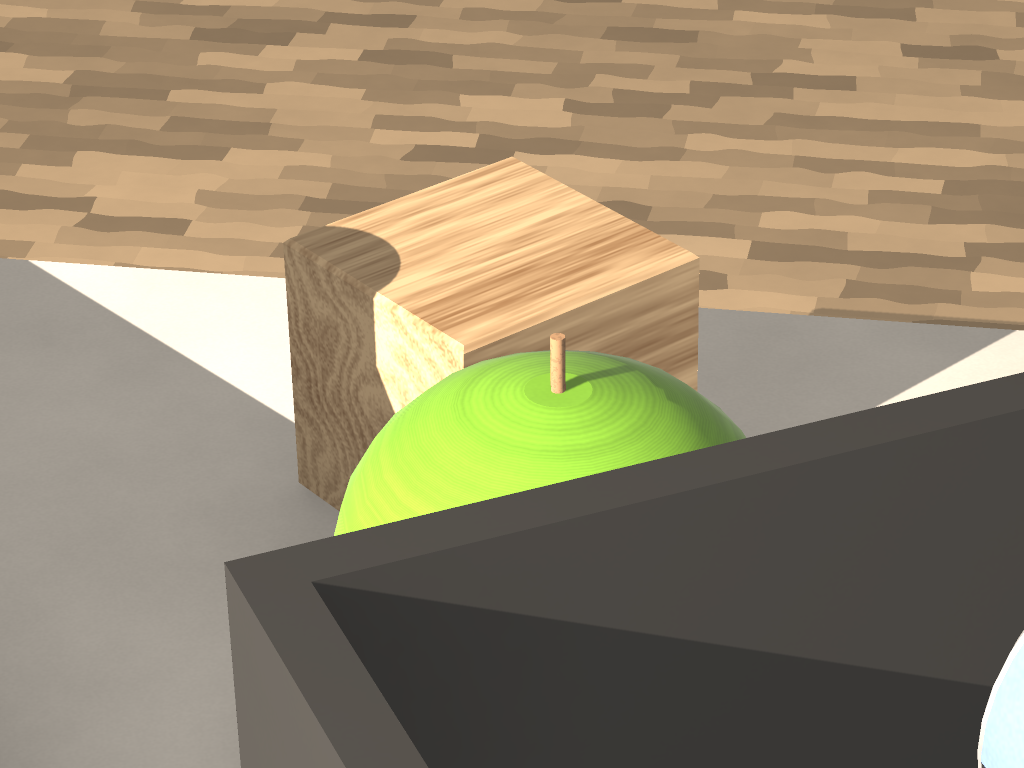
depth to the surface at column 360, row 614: 36.5 cm
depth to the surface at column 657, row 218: 228.9 cm
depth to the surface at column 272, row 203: 232.3 cm
